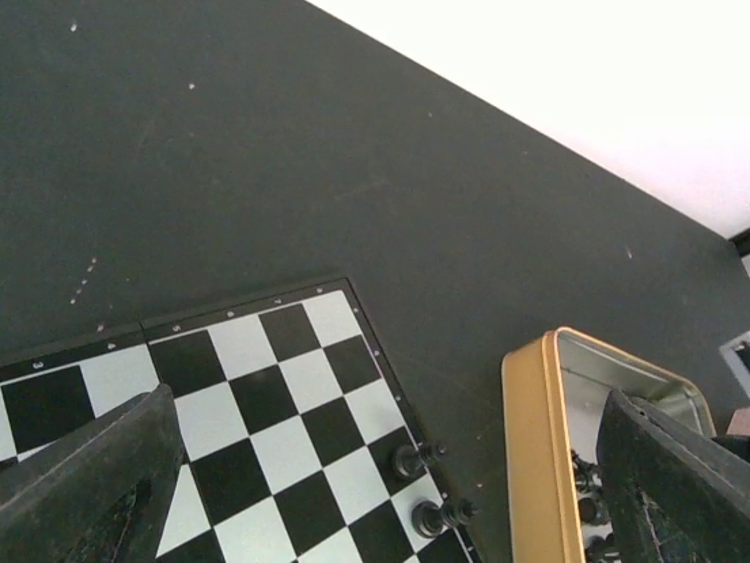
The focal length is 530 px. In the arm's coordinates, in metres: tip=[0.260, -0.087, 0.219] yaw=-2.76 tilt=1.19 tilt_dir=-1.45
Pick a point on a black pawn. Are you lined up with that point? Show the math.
Black pawn: pixel (432, 518)
Where the gripper would land, going straight down: (141, 557)
Error right in the picture: about 0.143 m
Error up in the picture: about 0.027 m
Picture right, in the arm's axes = (cos(yaw), sin(yaw)) = (cos(-2.76), sin(-2.76)) = (-0.928, -0.372)
Picture up, in the arm's axes = (-sin(yaw), cos(yaw)) = (0.372, -0.928)
Move = error right * picture right + error up * picture up = 0.143 * (-0.928, -0.372) + 0.027 * (0.372, -0.928) = (-0.123, -0.078) m
Goal = tip + move = (0.260, -0.087) + (-0.123, -0.078) = (0.137, -0.165) m
Length of the move = sqrt((-0.123)^2 + (-0.078)^2) = 0.146 m
Lined up (within 0.02 m)? 0.146 >= 0.02, so no
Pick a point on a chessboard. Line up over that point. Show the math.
Chessboard: pixel (296, 414)
Where the gripper would land, going straight down: (141, 557)
Error right in the picture: about 0.060 m
Error up in the picture: about 0.073 m
Picture right, in the arm's axes = (cos(yaw), sin(yaw)) = (cos(-2.76), sin(-2.76)) = (-0.928, -0.372)
Picture up, in the arm's axes = (-sin(yaw), cos(yaw)) = (0.372, -0.928)
Move = error right * picture right + error up * picture up = 0.060 * (-0.928, -0.372) + 0.073 * (0.372, -0.928) = (-0.029, -0.090) m
Goal = tip + move = (0.260, -0.087) + (-0.029, -0.090) = (0.231, -0.177) m
Length of the move = sqrt((-0.029)^2 + (-0.090)^2) = 0.095 m
Lined up before the move (within 0.02 m)? 0.095 >= 0.02, so no
